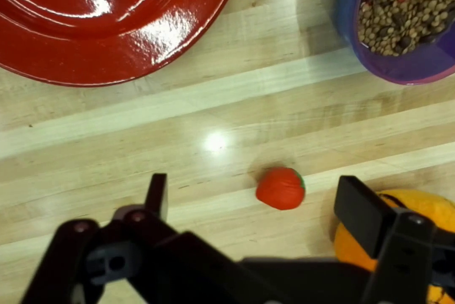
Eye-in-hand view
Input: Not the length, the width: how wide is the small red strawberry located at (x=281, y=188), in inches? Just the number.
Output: 1.9
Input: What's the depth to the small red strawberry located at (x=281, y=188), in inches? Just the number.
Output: 12.1
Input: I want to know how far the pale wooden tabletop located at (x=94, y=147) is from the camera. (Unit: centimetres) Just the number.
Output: 31.0
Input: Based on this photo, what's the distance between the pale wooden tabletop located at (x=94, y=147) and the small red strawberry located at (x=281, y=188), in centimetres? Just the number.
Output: 19.1
